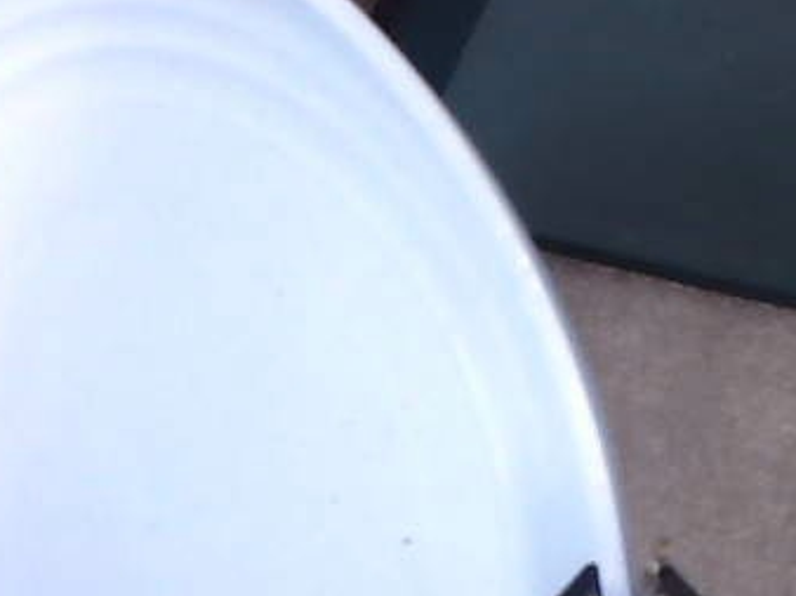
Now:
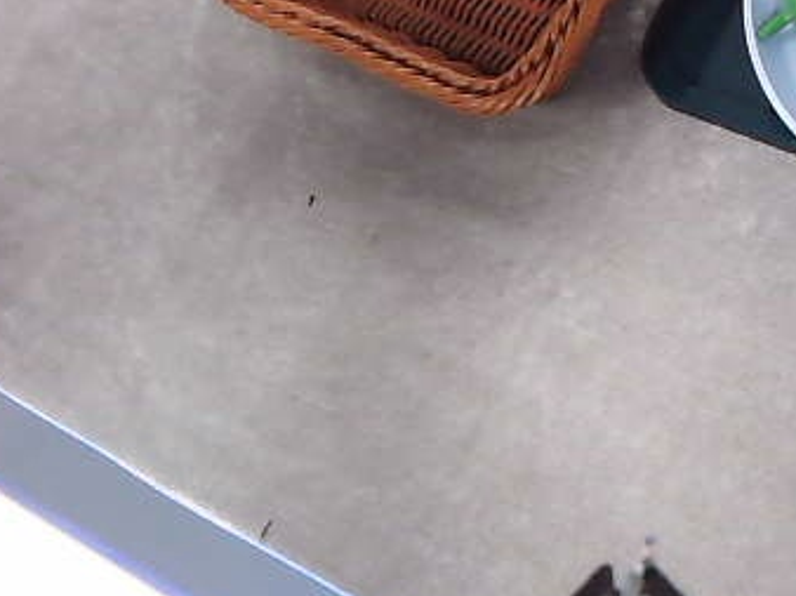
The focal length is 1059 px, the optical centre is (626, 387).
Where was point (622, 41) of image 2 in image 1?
hidden
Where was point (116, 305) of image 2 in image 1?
out of view
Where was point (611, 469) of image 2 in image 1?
out of view
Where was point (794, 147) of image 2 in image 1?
hidden
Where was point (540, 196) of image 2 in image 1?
hidden
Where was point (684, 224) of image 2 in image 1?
hidden
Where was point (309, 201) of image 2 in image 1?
out of view
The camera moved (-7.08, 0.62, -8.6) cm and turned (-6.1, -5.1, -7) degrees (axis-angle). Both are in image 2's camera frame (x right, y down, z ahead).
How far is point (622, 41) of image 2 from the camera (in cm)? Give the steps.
Match in image 1: hidden, so can't triangulate
Estimated depth: about 47.8 cm
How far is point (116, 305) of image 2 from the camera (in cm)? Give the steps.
Match in image 1: out of view, so can't triangulate
Estimated depth: about 52.9 cm
